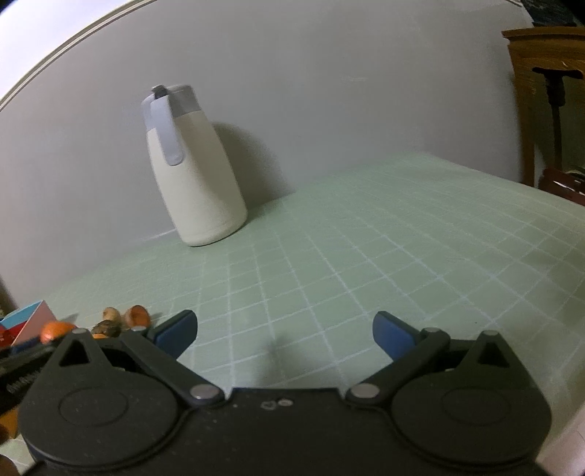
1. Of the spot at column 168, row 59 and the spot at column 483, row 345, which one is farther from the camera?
the spot at column 168, row 59
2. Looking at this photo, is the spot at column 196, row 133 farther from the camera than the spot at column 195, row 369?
yes
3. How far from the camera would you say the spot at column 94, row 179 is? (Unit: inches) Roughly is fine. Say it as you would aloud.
nineteen inches
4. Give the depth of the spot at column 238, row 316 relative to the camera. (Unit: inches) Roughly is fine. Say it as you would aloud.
ten inches
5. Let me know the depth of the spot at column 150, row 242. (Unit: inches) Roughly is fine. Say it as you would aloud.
twenty-two inches
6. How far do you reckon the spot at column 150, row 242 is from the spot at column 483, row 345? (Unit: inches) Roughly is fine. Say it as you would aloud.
twenty-four inches
